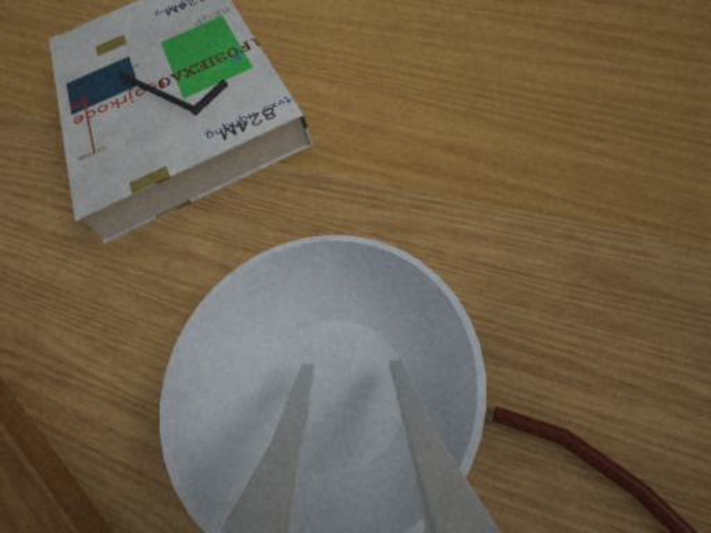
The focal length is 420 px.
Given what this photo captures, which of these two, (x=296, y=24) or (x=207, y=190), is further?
(x=296, y=24)

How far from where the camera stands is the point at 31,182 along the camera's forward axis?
0.289 m

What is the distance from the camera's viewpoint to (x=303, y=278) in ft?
0.646

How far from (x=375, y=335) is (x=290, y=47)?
24.2cm

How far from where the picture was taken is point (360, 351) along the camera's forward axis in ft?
0.626

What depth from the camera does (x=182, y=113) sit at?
26.0 centimetres

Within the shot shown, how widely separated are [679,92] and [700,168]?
5.7 cm

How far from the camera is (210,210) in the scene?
25.1cm

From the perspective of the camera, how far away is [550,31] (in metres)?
0.281

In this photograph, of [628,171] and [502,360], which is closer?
[502,360]

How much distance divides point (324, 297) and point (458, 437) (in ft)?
0.283

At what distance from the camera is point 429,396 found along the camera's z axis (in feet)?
0.560

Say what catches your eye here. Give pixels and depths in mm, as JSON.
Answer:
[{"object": "book", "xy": [153, 136], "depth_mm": 254}, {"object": "bowl", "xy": [353, 405], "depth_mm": 180}, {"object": "hex key", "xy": [177, 100], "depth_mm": 260}]

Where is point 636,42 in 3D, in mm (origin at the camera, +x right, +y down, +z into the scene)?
(177, -141, 264)

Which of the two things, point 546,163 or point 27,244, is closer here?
point 546,163

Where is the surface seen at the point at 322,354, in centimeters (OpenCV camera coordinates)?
(-1.5, 4.1, 19.3)

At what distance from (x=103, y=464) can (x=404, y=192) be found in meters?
0.198

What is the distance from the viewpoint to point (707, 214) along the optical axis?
0.663ft
